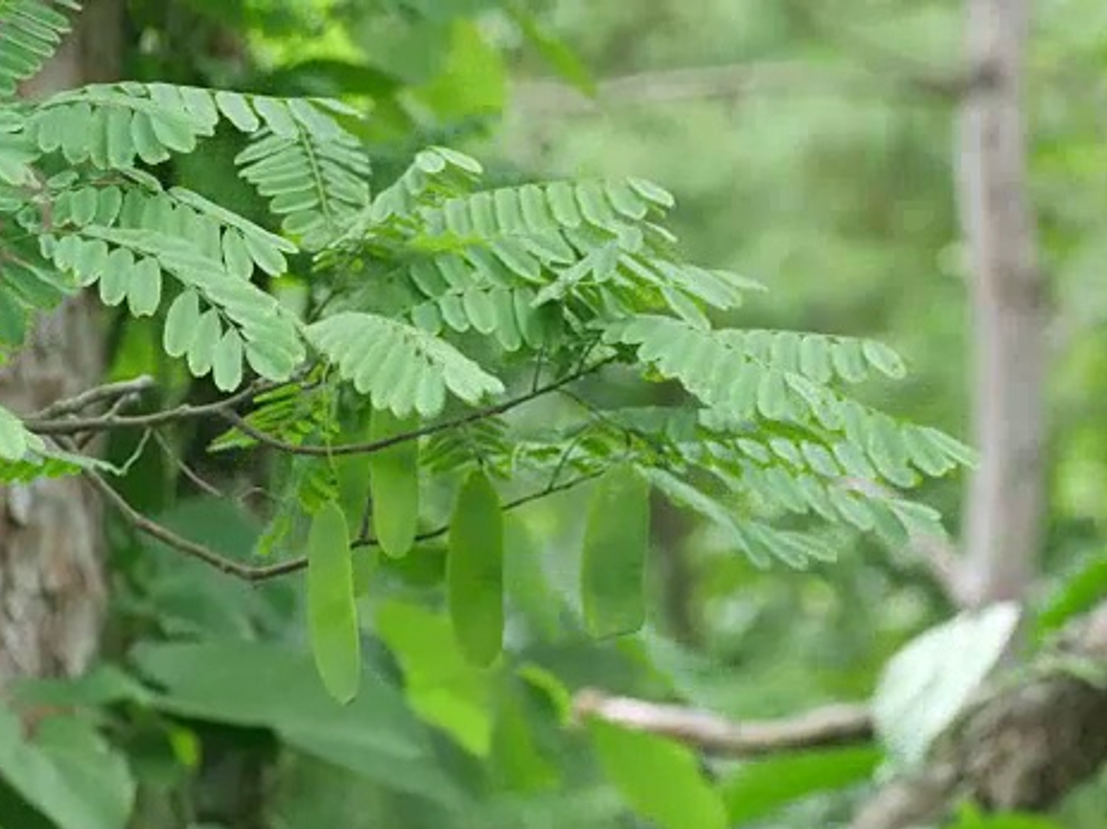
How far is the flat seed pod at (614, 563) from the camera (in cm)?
175.6
